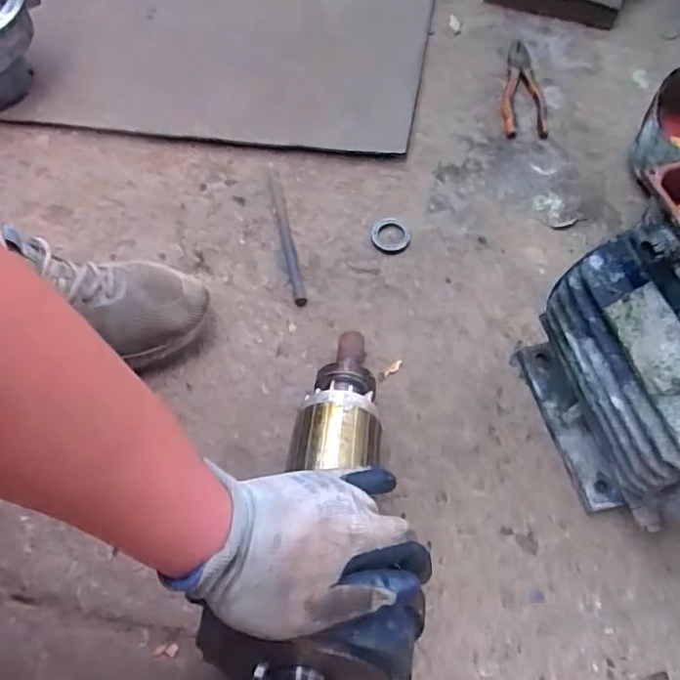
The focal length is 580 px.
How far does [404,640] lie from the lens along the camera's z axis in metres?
0.382

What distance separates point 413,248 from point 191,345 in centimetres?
28.3

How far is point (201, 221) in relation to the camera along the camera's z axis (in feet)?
2.405

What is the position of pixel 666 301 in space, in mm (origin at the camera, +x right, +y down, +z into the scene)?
(247, -29, 438)

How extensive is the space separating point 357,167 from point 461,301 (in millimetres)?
232

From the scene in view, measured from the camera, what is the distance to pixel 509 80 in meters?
0.812

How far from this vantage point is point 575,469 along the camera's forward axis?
1.791 ft

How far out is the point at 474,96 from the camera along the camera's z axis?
2.621 feet

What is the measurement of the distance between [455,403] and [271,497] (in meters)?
0.298

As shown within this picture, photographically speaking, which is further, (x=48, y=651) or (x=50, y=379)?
(x=48, y=651)

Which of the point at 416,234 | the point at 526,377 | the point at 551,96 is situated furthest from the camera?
the point at 551,96

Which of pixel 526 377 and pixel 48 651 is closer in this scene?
pixel 48 651

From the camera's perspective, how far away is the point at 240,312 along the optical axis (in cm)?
66.8

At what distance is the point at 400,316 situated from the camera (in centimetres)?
66.0

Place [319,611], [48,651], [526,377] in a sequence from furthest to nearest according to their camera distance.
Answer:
1. [526,377]
2. [48,651]
3. [319,611]

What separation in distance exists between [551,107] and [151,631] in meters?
0.789

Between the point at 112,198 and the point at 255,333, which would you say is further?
the point at 112,198

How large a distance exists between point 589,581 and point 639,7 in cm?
85.5

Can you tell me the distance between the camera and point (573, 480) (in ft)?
1.792

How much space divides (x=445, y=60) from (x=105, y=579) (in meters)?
0.793

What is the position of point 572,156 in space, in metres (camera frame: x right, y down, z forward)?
(0.303, -0.239, 0.755)

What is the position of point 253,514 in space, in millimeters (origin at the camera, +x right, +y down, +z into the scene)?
(-52, 105, 347)

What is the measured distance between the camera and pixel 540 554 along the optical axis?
1.727ft
